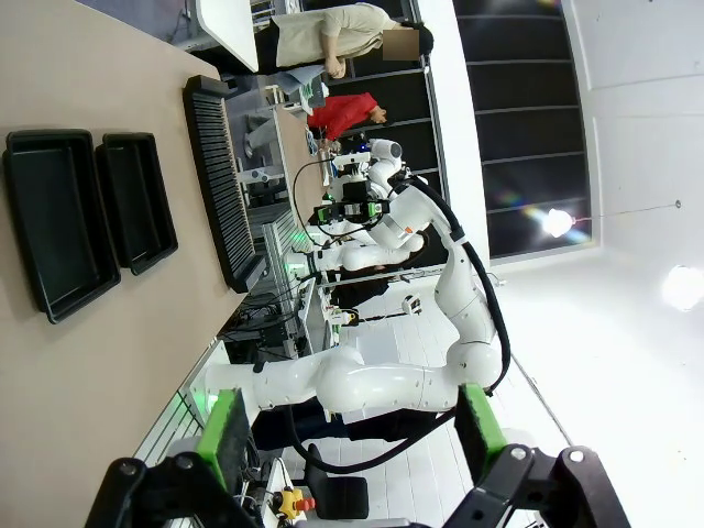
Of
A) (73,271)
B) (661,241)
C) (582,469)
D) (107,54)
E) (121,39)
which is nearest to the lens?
(582,469)

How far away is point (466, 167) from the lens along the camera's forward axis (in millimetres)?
5535

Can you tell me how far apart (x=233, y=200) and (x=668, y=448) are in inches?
136.86

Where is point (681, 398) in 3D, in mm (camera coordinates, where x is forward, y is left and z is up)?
(2559, -2975, -1171)

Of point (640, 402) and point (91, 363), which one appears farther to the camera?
point (640, 402)

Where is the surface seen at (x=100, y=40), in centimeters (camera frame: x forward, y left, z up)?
(41.9, 36.3, 33.0)

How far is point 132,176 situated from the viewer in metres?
0.520

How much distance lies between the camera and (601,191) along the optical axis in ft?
17.272

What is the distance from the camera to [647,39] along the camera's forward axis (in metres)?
3.352

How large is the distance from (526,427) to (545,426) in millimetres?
167

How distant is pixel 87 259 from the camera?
401 millimetres

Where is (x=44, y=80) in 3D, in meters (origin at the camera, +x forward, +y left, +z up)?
(0.315, 0.352, 0.215)

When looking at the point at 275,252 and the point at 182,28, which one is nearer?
the point at 275,252

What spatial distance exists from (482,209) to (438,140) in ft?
4.020

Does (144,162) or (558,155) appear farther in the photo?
(558,155)

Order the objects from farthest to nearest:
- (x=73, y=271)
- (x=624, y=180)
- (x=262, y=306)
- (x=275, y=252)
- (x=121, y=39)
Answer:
(x=624, y=180), (x=262, y=306), (x=275, y=252), (x=121, y=39), (x=73, y=271)

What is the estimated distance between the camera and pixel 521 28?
4859 mm

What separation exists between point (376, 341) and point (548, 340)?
2.602 m

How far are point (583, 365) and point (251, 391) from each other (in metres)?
3.692

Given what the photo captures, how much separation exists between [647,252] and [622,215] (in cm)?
74.1

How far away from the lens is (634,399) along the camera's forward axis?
281.3cm

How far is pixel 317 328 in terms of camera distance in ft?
7.555

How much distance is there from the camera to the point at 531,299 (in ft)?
15.790
